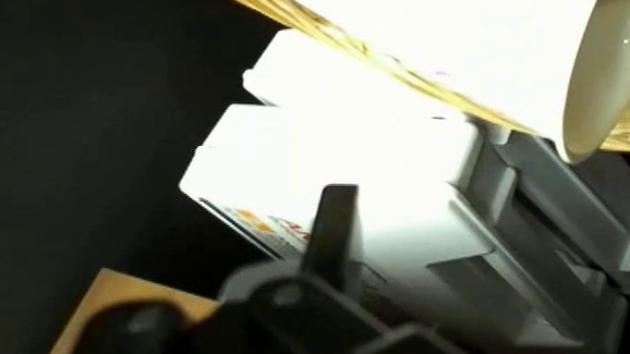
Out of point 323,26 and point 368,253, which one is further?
point 368,253

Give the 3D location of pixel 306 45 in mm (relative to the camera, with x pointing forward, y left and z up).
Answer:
(483, 4, 80)

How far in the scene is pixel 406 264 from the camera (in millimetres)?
417

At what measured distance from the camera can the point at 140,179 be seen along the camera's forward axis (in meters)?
0.61

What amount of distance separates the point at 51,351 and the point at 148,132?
0.16 metres

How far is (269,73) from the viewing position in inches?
19.19

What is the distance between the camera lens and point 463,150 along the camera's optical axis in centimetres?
36.1

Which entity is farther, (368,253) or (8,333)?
(8,333)

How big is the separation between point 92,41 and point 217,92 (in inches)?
3.75

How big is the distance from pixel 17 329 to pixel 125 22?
0.22m

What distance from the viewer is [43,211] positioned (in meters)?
0.58

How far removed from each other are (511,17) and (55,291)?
0.44m

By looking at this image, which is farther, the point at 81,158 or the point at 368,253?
the point at 81,158

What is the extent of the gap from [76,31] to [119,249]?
15.7 cm

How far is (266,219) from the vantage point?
44.7 centimetres

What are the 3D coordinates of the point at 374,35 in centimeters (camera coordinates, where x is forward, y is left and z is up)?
(29.0, -2.2, 5.2)

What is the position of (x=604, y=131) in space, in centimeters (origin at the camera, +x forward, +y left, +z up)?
(27.5, -10.3, 1.6)

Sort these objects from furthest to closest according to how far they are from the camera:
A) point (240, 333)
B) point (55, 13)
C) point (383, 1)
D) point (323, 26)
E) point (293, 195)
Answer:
1. point (55, 13)
2. point (293, 195)
3. point (323, 26)
4. point (383, 1)
5. point (240, 333)

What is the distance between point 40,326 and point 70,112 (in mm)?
146

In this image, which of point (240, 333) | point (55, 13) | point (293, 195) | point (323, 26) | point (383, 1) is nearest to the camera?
point (240, 333)

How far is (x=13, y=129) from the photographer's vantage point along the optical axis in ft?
1.87

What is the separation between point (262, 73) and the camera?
1.612 ft

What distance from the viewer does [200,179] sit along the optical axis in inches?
18.29
